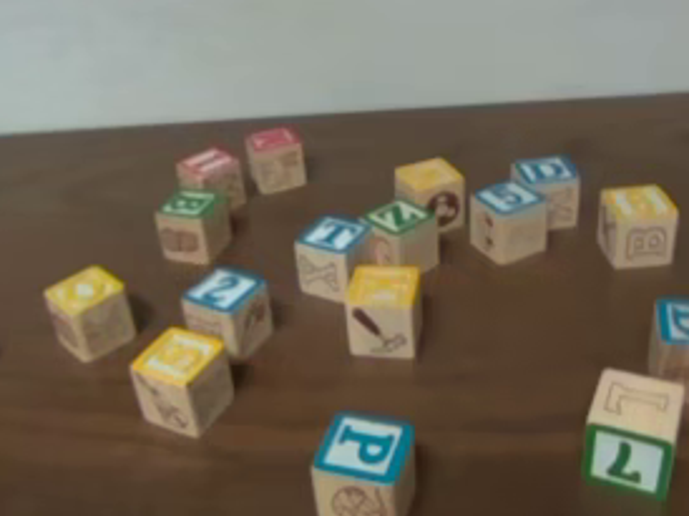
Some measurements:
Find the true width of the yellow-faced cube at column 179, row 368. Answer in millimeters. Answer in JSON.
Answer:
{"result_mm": 47}
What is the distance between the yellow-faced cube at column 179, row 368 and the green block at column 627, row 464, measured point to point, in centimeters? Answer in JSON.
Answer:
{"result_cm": 17.6}
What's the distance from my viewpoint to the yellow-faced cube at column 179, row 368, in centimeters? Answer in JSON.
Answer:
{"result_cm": 33.5}
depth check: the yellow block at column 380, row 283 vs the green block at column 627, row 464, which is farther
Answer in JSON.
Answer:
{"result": "yellow block"}
